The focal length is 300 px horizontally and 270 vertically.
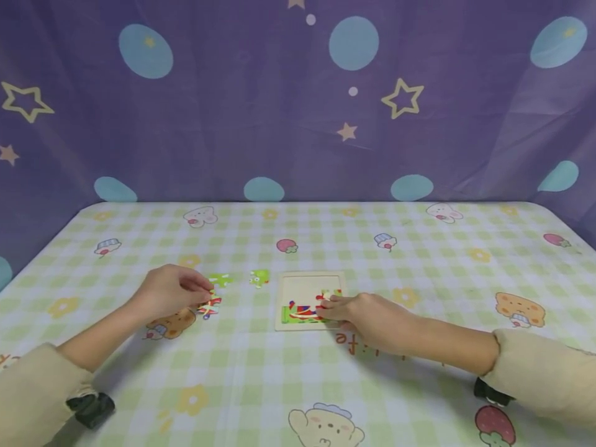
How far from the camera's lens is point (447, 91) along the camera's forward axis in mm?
474

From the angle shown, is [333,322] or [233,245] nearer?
[333,322]

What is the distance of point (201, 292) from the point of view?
0.43 metres

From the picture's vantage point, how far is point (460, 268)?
0.49m

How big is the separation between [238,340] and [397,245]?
0.33 meters

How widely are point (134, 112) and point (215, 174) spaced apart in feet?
0.56

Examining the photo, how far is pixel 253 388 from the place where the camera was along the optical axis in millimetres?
348

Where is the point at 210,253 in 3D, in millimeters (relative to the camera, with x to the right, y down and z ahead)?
(-153, 60, 526)

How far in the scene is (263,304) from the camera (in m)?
0.44

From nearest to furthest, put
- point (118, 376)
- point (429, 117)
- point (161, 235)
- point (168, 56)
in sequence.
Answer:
point (118, 376) → point (168, 56) → point (429, 117) → point (161, 235)

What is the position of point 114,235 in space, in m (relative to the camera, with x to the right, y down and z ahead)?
(-0.343, 0.026, 0.565)

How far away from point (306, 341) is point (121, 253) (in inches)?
14.60

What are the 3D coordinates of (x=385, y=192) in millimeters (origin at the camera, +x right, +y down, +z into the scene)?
(187, -73, 625)

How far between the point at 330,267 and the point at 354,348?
15.1 cm

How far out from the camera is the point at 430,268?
49.1 centimetres

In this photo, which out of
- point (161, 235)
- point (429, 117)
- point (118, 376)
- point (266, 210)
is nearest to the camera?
point (118, 376)

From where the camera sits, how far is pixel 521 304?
0.43 meters

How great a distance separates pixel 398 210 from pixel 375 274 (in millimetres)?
206

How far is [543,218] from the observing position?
59.4cm

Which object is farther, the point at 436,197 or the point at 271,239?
the point at 436,197

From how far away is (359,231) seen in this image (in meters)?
0.57

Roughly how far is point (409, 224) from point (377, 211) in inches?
2.80

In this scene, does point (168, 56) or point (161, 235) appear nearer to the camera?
point (168, 56)
